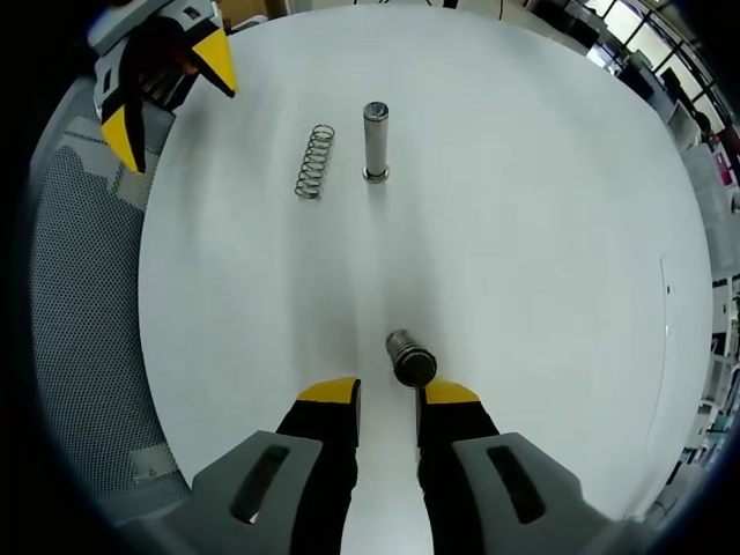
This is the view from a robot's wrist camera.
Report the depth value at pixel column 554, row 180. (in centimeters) around 15.4 cm
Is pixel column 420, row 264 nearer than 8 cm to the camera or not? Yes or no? no
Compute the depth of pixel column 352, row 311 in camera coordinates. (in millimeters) around 136 mm
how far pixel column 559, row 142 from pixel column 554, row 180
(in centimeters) around 5.7 cm
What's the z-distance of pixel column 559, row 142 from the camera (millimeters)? around 162 mm
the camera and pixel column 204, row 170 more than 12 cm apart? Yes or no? yes
